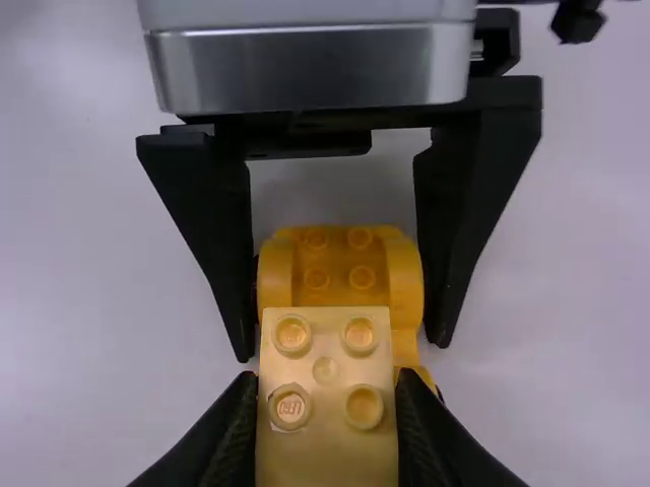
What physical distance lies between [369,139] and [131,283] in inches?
4.45

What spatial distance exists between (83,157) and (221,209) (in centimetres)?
12.9

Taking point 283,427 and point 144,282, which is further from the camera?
point 144,282

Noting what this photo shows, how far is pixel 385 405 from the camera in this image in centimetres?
8.9

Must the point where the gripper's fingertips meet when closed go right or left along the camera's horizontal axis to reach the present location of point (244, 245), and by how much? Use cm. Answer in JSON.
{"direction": "left", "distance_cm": 2.7}

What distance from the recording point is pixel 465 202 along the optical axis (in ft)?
0.375

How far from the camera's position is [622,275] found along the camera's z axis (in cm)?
16.5

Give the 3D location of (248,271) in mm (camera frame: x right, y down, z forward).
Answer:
(-26, 8, 134)

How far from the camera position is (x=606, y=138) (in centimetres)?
20.0

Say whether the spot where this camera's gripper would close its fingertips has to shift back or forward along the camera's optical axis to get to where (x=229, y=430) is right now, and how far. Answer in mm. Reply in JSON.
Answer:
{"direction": "back", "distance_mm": 28}

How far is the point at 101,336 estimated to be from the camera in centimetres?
15.5

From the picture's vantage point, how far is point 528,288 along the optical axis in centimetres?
16.3

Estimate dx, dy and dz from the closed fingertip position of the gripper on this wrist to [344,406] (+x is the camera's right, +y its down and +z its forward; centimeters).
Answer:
(0.3, 0.0, -0.7)

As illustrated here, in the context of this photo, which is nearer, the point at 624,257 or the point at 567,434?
the point at 567,434

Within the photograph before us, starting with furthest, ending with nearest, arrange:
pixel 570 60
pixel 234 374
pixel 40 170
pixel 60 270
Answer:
1. pixel 570 60
2. pixel 40 170
3. pixel 60 270
4. pixel 234 374

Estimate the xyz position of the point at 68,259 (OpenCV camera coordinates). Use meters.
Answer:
(-0.112, 0.005, 0.171)

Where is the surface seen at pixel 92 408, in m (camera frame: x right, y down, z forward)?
(-0.085, 0.058, 0.143)

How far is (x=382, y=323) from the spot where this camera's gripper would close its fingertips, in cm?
2.1

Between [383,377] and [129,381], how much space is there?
0.343 ft

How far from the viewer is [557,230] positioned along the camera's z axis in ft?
0.575

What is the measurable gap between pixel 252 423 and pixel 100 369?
3.84 inches

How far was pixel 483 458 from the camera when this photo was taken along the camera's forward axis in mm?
57

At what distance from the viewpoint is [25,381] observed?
0.147 metres

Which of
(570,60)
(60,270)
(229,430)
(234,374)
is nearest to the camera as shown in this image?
(229,430)

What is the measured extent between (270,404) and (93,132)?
0.186 metres

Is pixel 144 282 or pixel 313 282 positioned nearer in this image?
pixel 313 282

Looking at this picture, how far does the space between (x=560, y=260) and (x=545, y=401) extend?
0.060m
